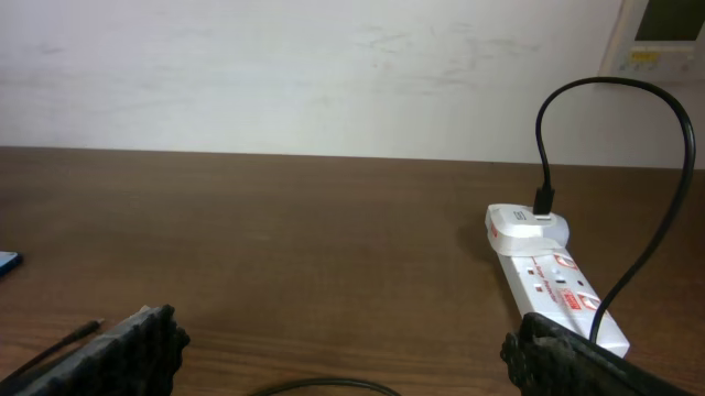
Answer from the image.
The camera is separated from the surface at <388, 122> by 59.4 cm.
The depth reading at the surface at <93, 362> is 6.5 cm.
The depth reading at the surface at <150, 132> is 64.2 cm.
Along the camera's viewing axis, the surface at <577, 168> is 58.8 cm out.
